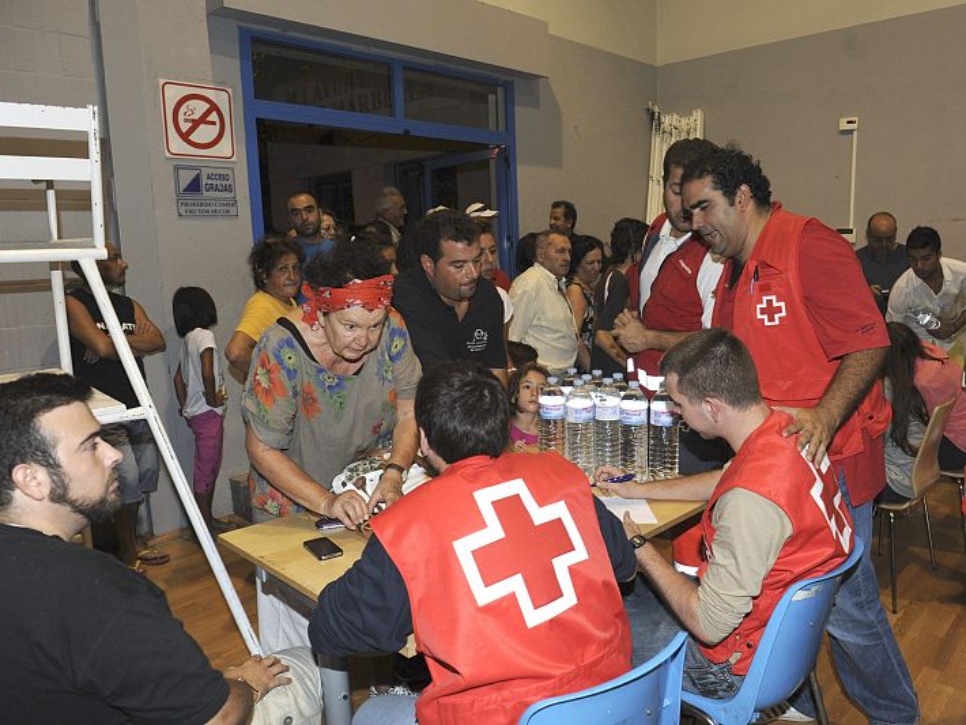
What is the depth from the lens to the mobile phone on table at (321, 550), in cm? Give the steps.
Opposite edges: (303, 542), (343, 553)
True size parallel to the image plane ≈ 11.2 cm
Size in pixels = √((343 − 303)² + (553 − 542)²) = 41 px
Focal length ≈ 740 px
Distance from the camera = focal length × true size / size in pixels = 740 × 11.2 / 41 = 202.1 cm
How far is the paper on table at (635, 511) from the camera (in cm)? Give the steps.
Opposite edges: (598, 496), (657, 522)
True size parallel to the image plane ≈ 20.1 cm
Size in pixels = √((657 − 598)² + (522 − 496)²) = 64 px
Distance from the camera = focal length × true size / size in pixels = 740 × 20.1 / 64 = 232.4 cm
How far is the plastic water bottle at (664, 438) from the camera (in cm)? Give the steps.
Opposite edges: (663, 384), (661, 479)
True size parallel to the image plane ≈ 35.5 cm
Size in pixels = √((663 − 661)² + (479 − 384)²) = 95 px
Distance from the camera = focal length × true size / size in pixels = 740 × 35.5 / 95 = 276.5 cm
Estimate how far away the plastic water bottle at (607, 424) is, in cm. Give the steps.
Opposite edges: (607, 378), (607, 466)
True size parallel to the image plane ≈ 33.7 cm
Size in pixels = 466 − 378 = 88 px
Distance from the camera = focal length × true size / size in pixels = 740 × 33.7 / 88 = 283.4 cm
